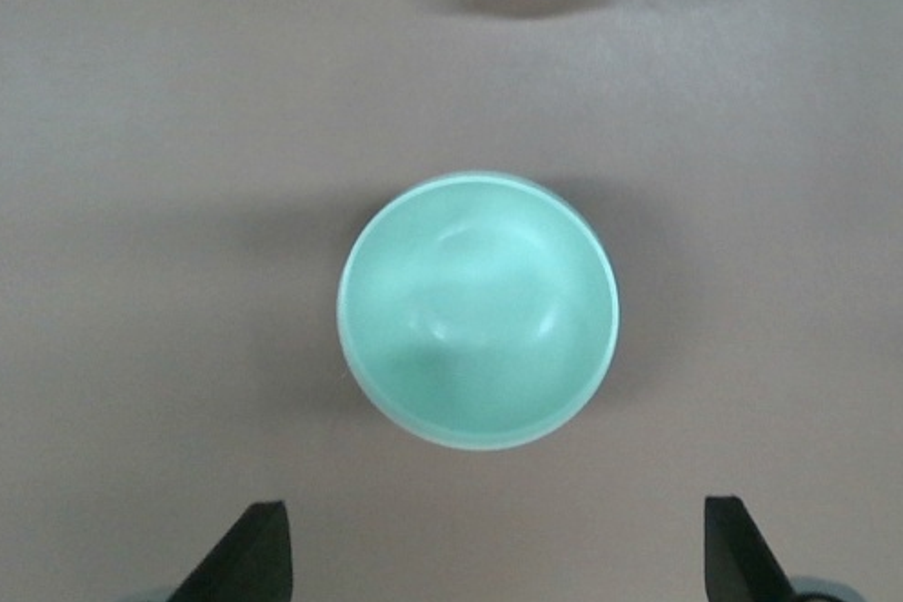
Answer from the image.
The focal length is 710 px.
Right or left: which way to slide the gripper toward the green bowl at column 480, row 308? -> Left.
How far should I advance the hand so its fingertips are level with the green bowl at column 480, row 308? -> Approx. 21.0 centimetres.
